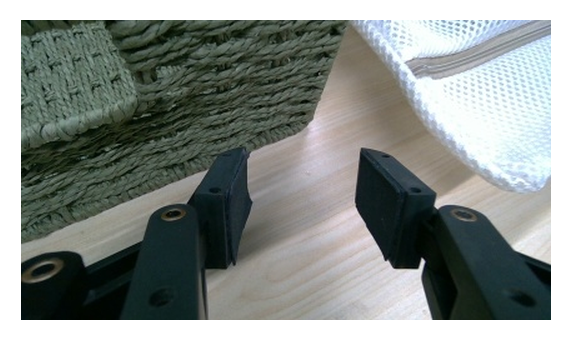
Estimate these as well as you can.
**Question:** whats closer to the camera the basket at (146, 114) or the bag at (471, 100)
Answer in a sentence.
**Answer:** Comparing how far the basket at (146, 114) and the bag at (471, 100) are from the camera, the nearer is the basket.

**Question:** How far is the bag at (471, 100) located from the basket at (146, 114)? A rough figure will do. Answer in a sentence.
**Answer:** The bag at (471, 100) and the basket at (146, 114) are 9 inches apart.

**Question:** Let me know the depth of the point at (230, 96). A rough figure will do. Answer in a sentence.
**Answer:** The point at (230, 96) is at a depth of 5 inches.

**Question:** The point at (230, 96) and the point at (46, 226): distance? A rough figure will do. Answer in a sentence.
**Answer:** The point at (230, 96) and the point at (46, 226) sit about 4 inches from each other.

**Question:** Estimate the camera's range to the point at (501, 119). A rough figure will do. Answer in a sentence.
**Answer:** Looking through the camera, the point at (501, 119) is about 8 inches away.

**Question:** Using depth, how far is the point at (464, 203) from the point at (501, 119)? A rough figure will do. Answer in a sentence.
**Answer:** The actual distance between the point at (464, 203) and the point at (501, 119) is close to 3 inches.

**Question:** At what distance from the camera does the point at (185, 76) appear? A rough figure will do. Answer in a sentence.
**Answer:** The distance between the lens and the point at (185, 76) is 4 inches.

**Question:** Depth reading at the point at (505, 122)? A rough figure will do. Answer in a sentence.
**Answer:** In camera coordinates, the point at (505, 122) has a depth of 8 inches.

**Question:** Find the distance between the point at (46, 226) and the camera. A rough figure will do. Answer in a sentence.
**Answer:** Looking through the camera, the point at (46, 226) is about 5 inches away.

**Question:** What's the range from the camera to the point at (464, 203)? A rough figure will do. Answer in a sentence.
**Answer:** The point at (464, 203) appears at a camera distance of 7 inches.

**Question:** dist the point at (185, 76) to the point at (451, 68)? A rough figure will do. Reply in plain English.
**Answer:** Straight-line distance, the point at (185, 76) to the point at (451, 68): 8 inches.

